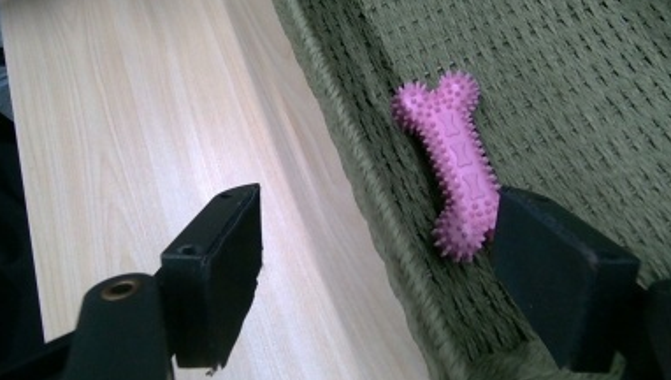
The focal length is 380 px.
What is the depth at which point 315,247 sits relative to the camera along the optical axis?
258mm

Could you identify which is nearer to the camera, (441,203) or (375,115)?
(441,203)

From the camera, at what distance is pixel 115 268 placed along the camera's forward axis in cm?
27.7

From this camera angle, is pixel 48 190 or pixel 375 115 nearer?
pixel 375 115

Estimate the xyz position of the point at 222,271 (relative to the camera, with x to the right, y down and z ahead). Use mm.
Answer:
(-22, 16, 74)

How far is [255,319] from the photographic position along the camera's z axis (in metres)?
0.252

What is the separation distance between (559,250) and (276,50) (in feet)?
0.913

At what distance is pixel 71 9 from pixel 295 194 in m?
0.292

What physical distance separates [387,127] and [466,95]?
5.7cm

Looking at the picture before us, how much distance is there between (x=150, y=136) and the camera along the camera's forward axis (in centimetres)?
30.2

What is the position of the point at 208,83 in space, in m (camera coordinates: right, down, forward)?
(-0.103, -0.086, 0.307)

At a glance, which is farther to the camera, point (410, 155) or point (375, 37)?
point (375, 37)

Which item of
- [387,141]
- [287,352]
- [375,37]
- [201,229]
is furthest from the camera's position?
[375,37]

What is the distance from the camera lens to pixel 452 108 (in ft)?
0.772

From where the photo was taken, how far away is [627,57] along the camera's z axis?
0.256 metres

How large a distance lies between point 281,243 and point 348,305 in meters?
0.061

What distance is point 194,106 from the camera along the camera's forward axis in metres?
0.303

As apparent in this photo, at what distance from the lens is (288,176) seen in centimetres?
27.5

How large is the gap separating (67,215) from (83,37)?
165 mm

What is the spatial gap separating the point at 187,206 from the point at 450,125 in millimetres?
193

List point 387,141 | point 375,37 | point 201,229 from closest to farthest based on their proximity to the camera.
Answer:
point 201,229 < point 387,141 < point 375,37

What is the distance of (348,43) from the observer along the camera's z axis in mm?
291

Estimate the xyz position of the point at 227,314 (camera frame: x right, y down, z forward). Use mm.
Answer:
(-22, 25, 78)
